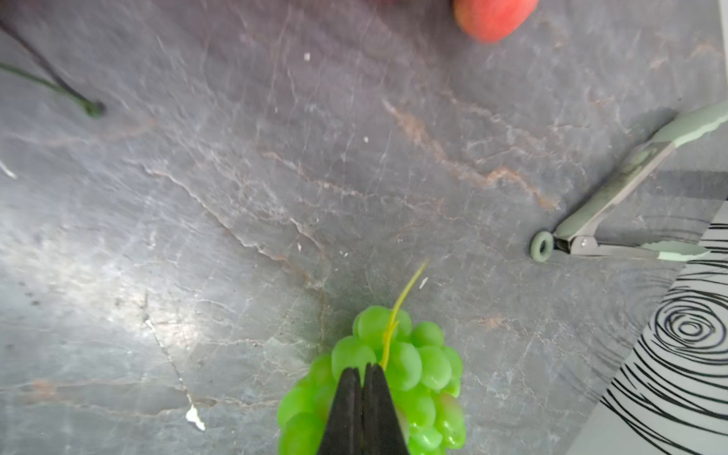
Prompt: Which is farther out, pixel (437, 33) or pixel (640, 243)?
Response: Of the two, pixel (437, 33) and pixel (640, 243), the farther is pixel (640, 243).

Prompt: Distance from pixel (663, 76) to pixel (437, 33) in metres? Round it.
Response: A string stretched from pixel (437, 33) to pixel (663, 76) would measure 0.26 metres.

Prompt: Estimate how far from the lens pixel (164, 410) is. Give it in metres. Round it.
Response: The camera sees pixel (164, 410) at a depth of 0.14 metres.

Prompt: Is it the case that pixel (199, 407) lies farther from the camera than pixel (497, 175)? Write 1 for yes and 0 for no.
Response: 0

